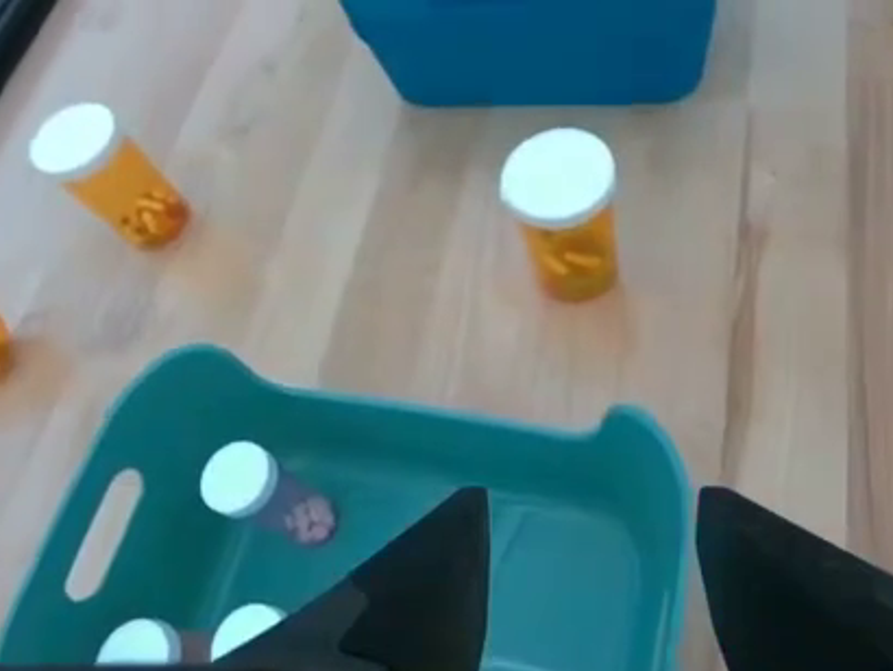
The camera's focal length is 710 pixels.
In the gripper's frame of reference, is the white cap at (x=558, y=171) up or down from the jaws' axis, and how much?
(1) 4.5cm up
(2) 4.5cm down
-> (1) 4.5cm up
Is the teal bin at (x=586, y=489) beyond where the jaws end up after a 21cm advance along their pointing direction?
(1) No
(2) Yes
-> (1) No
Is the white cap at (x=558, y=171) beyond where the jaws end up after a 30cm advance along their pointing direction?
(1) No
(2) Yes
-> (1) No
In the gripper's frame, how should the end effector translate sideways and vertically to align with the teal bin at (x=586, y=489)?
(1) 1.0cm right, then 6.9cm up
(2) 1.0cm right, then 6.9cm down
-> (2) 1.0cm right, then 6.9cm down
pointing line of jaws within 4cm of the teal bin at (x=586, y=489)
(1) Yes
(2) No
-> (2) No
